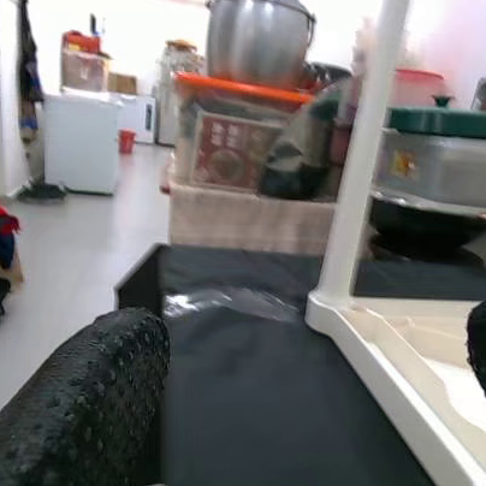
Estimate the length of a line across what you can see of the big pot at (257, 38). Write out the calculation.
Real size ~ 24.3 cm
Edges: (207, 35), (311, 42)
Size in pixels = sqrt((311 - 207)**2 + (42 - 35)**2) = 104 px
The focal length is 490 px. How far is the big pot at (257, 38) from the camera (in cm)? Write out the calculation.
Distance from the camera = focal length * real size / size in pixels = 490 * 24.3 / 104 = 114.5 cm
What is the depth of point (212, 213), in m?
1.13
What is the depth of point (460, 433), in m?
0.37
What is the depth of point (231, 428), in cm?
35.8
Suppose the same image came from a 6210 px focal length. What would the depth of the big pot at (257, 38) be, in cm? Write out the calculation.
Distance from the camera = focal length * real size / size in pixels = 6210 * 24.3 / 104 = 1451.0 cm
